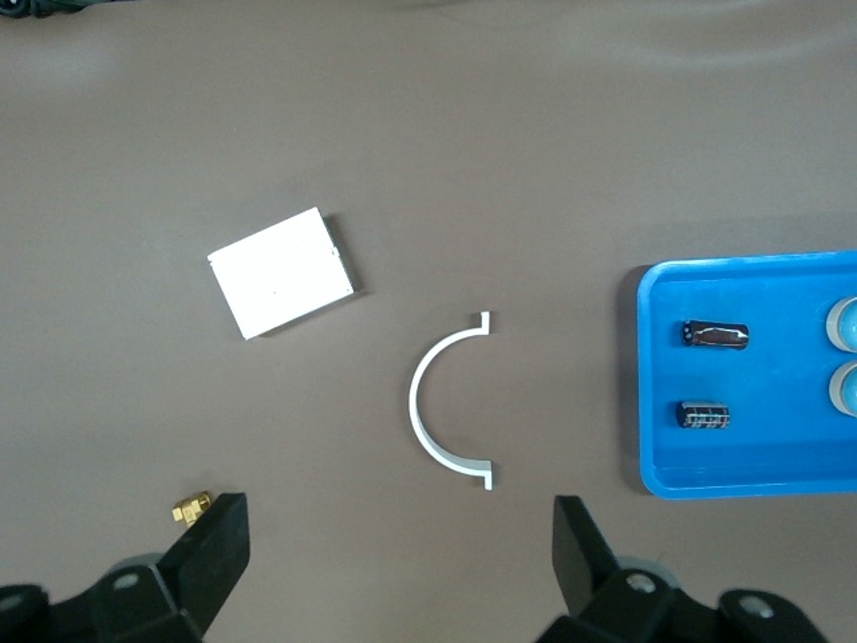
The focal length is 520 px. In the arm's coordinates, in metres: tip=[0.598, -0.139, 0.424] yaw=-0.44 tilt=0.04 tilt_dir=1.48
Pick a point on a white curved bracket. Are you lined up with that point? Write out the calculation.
White curved bracket: at (472, 468)
Going straight down, the gripper lands at: (430, 363)
Gap right in the picture ~ 0.045 m
Gap up in the picture ~ -0.116 m
Picture right, in the arm's axes = (cos(yaw), sin(yaw)) = (cos(-0.44), sin(-0.44)) = (0.905, -0.426)
Picture up, in the arm's axes = (-sin(yaw), cos(yaw)) = (0.426, 0.905)
Move = gap right * picture right + gap up * picture up = 0.045 * (0.905, -0.426) + (-0.116) * (0.426, 0.905) = (-0.009, -0.124) m
New position = tip + move = (0.598, -0.139) + (-0.009, -0.124) = (0.589, -0.263) m
Distance to move = sqrt((-0.009)**2 + (-0.124)**2) = 0.124 m
Lined up (within 0.02 m)? 0.124 >= 0.02, so no
